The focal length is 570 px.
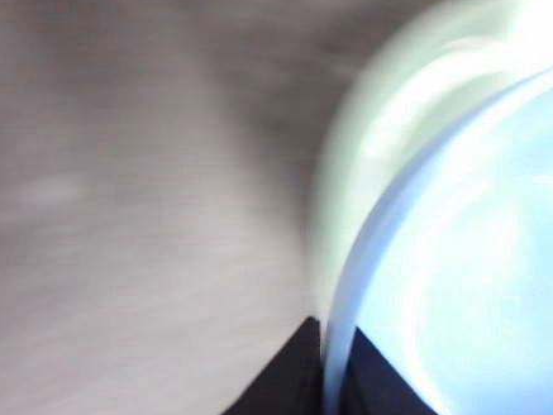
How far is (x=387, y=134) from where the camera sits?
0.236 meters

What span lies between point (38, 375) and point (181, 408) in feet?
0.177

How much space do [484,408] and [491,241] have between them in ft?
0.152

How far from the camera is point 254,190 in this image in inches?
9.25

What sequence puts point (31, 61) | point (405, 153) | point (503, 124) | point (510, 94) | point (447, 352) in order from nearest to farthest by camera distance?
1. point (510, 94)
2. point (503, 124)
3. point (447, 352)
4. point (31, 61)
5. point (405, 153)

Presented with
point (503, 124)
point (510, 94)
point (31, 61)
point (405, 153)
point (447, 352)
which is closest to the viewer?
point (510, 94)

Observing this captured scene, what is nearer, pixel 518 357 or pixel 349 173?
pixel 518 357

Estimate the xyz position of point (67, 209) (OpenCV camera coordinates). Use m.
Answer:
(-0.076, 0.001, 0.220)

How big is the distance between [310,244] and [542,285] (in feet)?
0.339

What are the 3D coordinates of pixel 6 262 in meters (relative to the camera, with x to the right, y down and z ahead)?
(-0.096, 0.020, 0.218)

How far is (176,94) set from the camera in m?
0.226

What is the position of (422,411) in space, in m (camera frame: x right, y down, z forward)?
(0.021, 0.029, 0.082)

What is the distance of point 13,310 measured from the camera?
219 millimetres

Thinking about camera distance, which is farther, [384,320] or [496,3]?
[496,3]

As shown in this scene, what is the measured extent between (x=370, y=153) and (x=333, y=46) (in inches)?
1.87

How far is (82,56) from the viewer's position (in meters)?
0.218

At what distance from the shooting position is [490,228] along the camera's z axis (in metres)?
0.151

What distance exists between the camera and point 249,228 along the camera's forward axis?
0.235m

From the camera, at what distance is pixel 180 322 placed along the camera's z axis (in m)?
0.232

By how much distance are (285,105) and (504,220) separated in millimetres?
112

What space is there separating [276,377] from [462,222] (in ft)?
0.248

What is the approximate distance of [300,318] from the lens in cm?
24.3

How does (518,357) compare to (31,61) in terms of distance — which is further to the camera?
(31,61)
